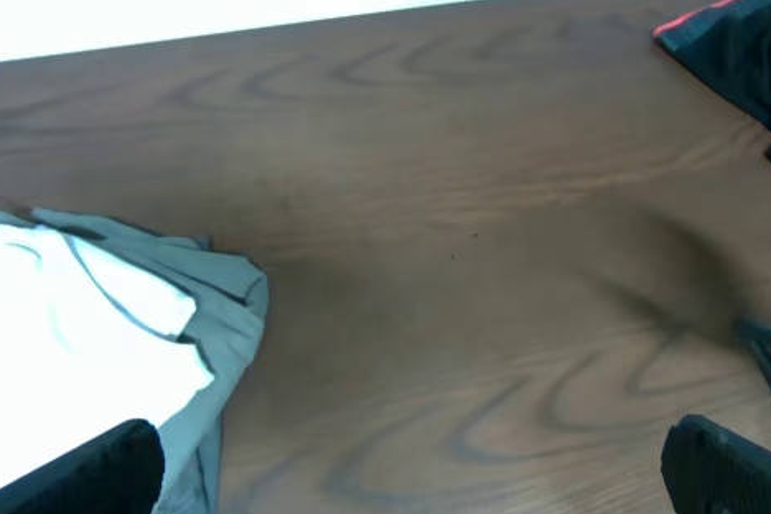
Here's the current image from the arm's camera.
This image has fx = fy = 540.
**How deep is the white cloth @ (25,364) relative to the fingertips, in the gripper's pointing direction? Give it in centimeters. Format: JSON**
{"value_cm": 23.5}

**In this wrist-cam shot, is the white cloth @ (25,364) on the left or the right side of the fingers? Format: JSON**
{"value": "left"}

